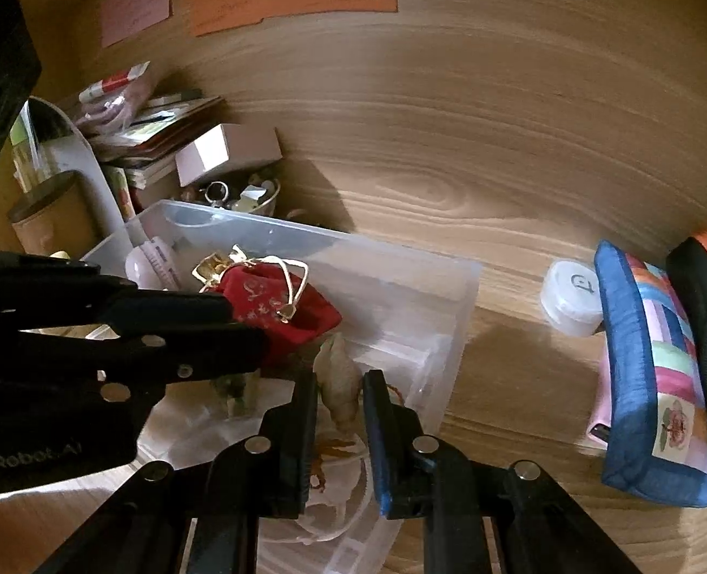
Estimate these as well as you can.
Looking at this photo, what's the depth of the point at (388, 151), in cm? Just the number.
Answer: 26.5
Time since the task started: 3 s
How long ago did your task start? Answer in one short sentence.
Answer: Your task started 3 seconds ago.
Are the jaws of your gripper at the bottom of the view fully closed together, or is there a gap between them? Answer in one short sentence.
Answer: They are partly open, with a gap between them where a beige object sits.
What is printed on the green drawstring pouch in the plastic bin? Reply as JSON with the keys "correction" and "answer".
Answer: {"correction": "The drawstring pouch is red, not green.", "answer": "It has a light, gold-toned pattern on it."}
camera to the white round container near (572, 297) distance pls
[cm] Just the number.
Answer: 22.0
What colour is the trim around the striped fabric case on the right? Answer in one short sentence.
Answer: The trim is blue.
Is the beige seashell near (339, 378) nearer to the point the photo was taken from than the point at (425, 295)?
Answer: Yes
